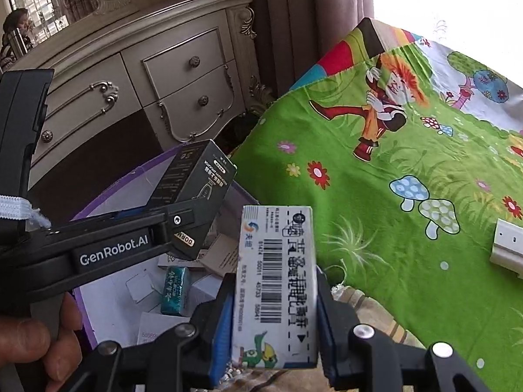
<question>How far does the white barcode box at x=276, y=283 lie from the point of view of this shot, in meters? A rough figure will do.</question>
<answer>about 0.10 meters</answer>
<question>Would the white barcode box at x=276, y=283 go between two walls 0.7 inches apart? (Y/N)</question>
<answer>N</answer>
